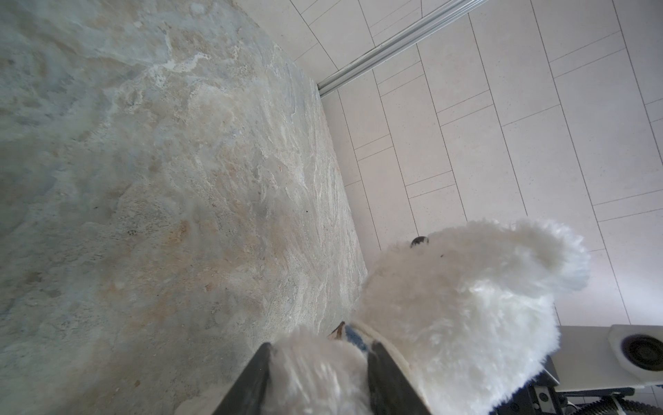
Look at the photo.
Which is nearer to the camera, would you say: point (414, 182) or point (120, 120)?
Should be point (120, 120).
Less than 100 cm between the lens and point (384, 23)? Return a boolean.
true
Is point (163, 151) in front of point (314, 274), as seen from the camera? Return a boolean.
true
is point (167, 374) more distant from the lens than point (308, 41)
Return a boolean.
false
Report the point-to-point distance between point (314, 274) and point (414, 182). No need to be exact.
I'd say 45 cm.
